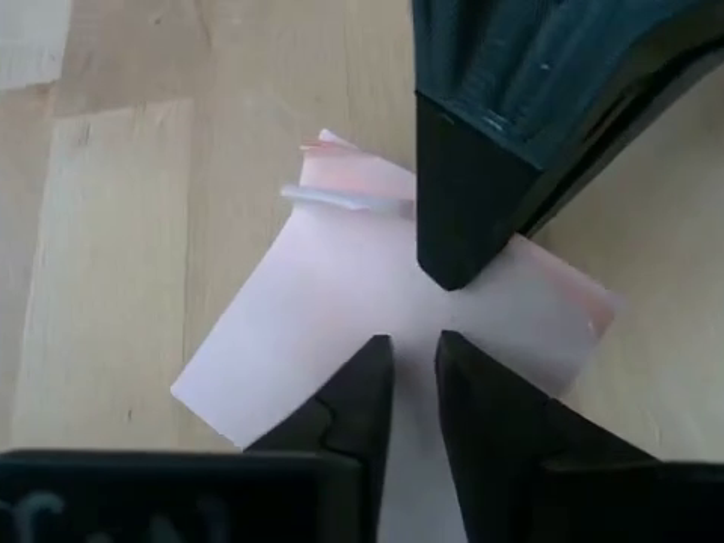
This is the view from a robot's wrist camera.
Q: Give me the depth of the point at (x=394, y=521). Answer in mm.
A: 108 mm, roughly.
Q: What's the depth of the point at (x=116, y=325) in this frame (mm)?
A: About 136 mm from the camera.
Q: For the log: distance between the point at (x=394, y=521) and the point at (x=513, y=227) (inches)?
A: I'd say 2.7 in.
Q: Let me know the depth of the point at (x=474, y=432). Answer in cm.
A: Close to 7.7 cm.
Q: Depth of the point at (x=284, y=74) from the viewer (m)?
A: That's 0.156 m.
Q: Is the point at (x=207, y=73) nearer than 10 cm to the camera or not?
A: No
